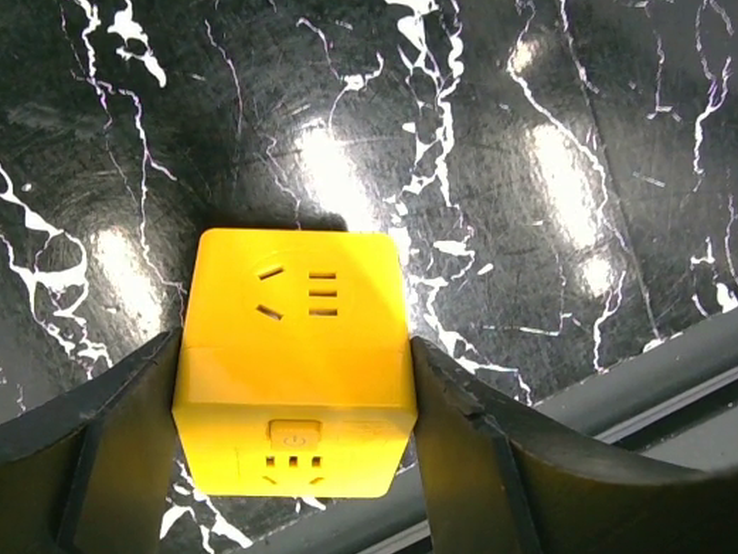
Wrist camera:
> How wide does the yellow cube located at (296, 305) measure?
0.058 m
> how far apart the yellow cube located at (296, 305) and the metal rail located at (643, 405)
0.184 m
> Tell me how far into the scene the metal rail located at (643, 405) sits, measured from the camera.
0.242 m
